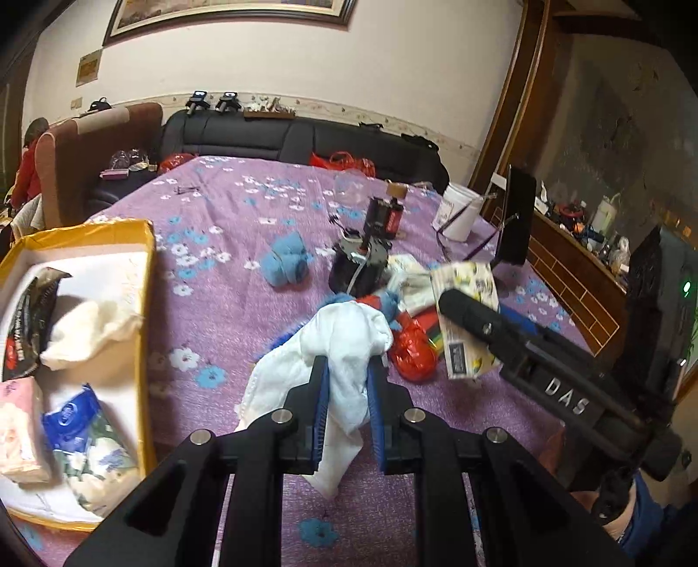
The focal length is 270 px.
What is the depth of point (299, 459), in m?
0.063
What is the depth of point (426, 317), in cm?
27.6
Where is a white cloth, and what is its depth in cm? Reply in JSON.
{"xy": [345, 345], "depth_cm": 11.1}
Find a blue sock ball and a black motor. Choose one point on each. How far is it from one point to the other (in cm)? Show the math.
Blue sock ball: pixel (286, 262), depth ≈ 26.9 cm
Black motor: pixel (358, 271), depth ≈ 26.7 cm
Difference across the image ≈ 7.4 cm
Depth difference = 26.9 − 26.7 = 0.2 cm
Distance = √(difference across the image² + depth difference²) = √(7.4² + 0.2²) = 7.4 cm
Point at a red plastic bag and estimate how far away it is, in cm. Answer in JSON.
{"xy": [412, 349], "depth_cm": 21.6}
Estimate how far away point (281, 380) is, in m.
0.111
